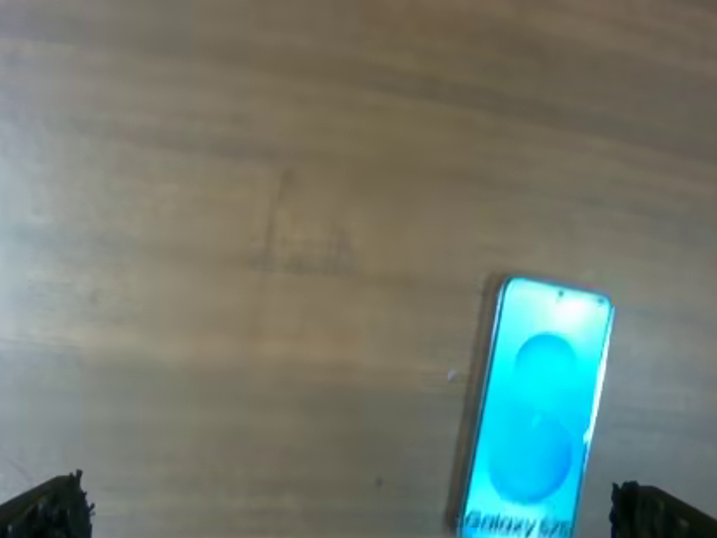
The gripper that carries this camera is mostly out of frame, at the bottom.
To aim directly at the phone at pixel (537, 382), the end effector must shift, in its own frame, down.
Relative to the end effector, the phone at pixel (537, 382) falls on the right.
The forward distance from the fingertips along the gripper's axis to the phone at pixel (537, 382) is 191 mm.
